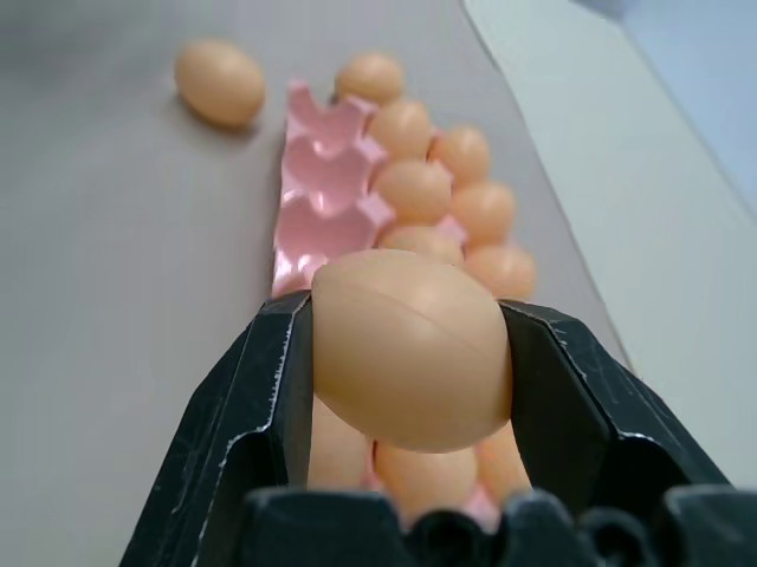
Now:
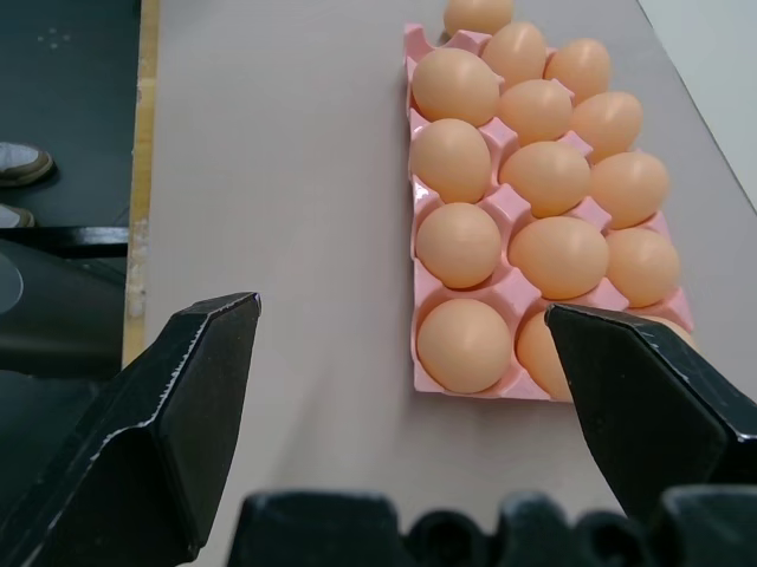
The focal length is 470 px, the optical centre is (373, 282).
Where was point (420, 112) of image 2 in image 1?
[294, 176]
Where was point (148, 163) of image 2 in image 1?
out of view
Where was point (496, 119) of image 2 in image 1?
[375, 195]
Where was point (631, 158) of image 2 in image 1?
[503, 252]
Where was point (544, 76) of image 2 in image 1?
[427, 157]
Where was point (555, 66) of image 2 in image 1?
[438, 149]
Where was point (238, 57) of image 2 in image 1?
[90, 78]
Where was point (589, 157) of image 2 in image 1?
[464, 246]
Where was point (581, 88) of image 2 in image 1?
[461, 173]
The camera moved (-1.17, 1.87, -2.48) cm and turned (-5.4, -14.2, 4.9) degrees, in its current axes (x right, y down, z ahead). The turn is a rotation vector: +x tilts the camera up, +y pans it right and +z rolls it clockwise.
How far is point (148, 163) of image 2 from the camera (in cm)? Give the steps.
Same point in image 1: out of view, so can't triangulate
Depth ≈ 24.2 cm
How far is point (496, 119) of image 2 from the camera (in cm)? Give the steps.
Same point in image 1: (375, 195)
Lens distortion: small
With the camera's turn undone = (375, 195) rotated by (5.4, 14.2, -4.9) degrees = (485, 140)
Disparity in y = 140 − 119 = 21 px
Pixels from centre = 140 − 282 = -142 px
Depth = (focal length × move down − pixels from centre × move ahead) ÷ disparity = (470 × 1.87 − (-142) × (-2.48)) ÷ 21 = (878.9 − 352.16) ÷ 21 = 526.74 ÷ 21 = 25.1 cm
